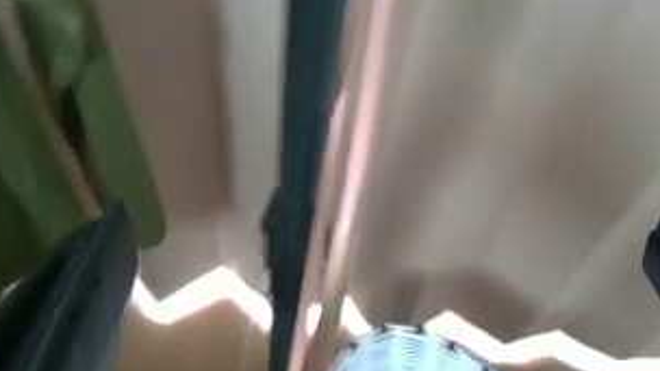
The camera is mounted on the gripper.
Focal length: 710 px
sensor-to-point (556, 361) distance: 46.3 inches.
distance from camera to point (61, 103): 21.2 inches.
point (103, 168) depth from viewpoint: 23.5 inches.
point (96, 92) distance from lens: 20.8 inches.
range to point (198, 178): 31.9 inches.
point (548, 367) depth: 46.1 inches.
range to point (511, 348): 46.1 inches.
